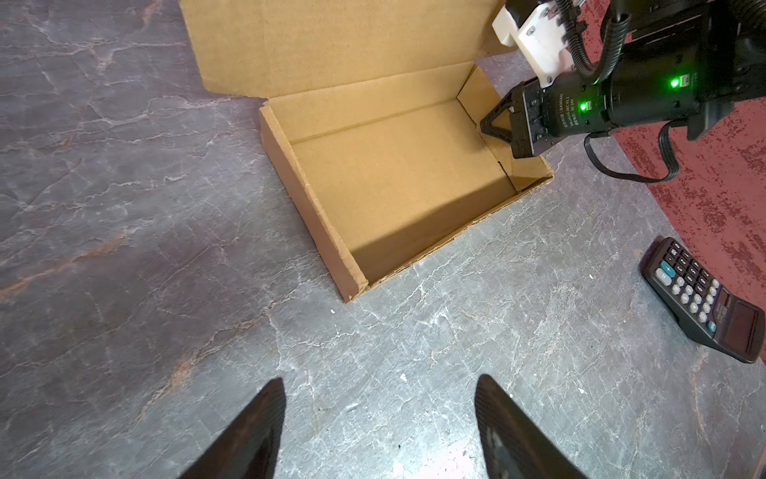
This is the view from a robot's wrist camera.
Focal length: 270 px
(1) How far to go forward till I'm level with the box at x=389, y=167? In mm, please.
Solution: I'd say 240 millimeters.
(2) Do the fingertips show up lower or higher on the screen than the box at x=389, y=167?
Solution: The fingertips are lower in the image.
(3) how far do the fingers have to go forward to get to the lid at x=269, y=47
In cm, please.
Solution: Still 15.4 centimeters.
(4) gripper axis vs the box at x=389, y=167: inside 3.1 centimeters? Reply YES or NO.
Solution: YES
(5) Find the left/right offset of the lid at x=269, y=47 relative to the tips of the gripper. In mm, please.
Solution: 74 millimeters left, more or less.
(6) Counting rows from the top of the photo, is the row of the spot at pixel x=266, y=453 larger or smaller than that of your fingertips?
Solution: The row number is larger for the spot at pixel x=266, y=453.
